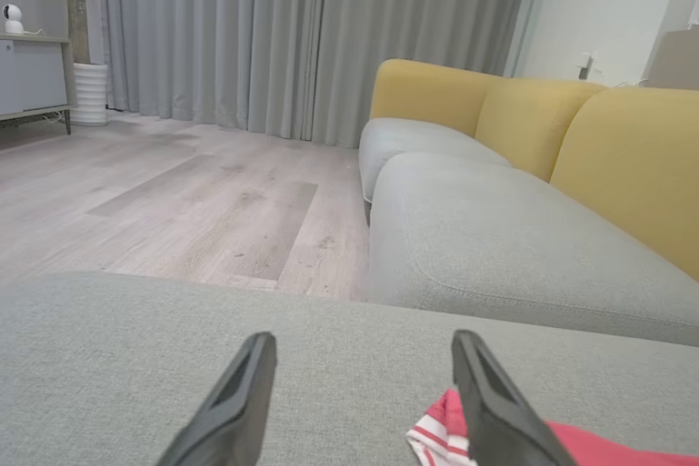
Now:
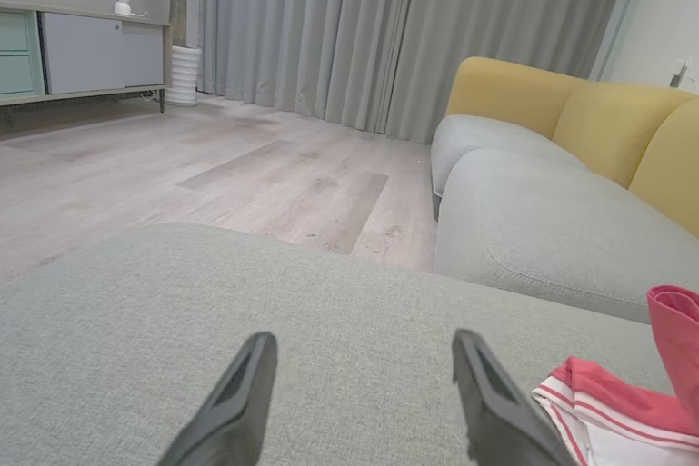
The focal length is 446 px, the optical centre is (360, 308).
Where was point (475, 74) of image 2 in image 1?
[395, 77]
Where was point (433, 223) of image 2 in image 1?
[365, 230]
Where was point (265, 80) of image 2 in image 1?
[181, 93]
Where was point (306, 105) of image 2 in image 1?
[227, 117]
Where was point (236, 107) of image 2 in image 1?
[152, 123]
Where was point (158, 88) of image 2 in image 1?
[62, 109]
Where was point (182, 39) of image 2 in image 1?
[84, 55]
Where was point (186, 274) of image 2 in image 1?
[56, 346]
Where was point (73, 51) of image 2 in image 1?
out of view
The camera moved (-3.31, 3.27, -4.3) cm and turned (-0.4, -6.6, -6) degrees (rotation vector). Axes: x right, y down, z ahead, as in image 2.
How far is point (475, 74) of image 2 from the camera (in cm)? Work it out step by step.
Match in image 1: (395, 77)
Lens distortion: small
Without the rotation = (395, 77) rotated by (0.4, 6.6, 6) degrees = (472, 76)
Disparity in x = 472 − 475 = -3 px, too small to triangulate
Estimated depth ≈ 258.0 cm
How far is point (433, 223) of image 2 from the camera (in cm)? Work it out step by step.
Match in image 1: (365, 230)
Lens distortion: small
Without the rotation = (365, 230) rotated by (0.4, 6.6, 6) degrees = (425, 230)
Disparity in x = 425 − 433 = -8 px, too small to triangulate
Estimated depth ≈ 181.8 cm
